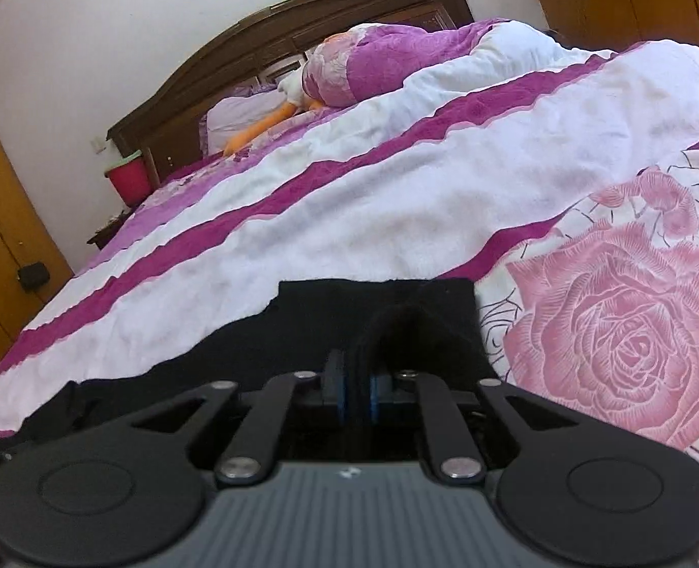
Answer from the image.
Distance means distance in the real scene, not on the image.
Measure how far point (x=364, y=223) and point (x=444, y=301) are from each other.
4.6 in

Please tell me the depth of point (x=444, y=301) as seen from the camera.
6.7 in

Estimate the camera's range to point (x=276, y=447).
2.6 in

